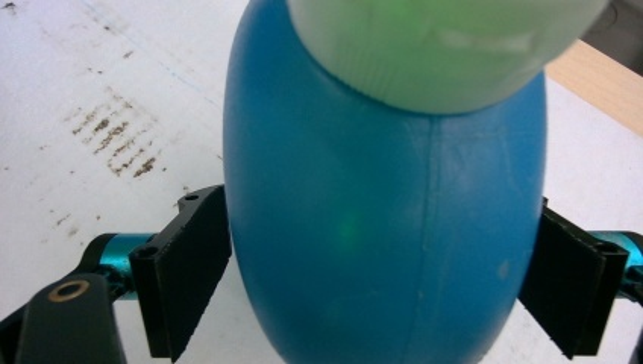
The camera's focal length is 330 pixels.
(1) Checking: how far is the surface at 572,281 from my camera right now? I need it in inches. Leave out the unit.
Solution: 2.7
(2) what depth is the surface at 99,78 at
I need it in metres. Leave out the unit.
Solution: 0.231
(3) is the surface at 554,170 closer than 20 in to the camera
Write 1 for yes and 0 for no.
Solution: 1
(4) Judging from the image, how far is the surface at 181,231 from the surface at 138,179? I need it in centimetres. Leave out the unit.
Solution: 15.5
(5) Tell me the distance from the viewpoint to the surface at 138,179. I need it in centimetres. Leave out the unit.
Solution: 20.5
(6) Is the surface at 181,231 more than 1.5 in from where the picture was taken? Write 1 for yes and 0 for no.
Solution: 1
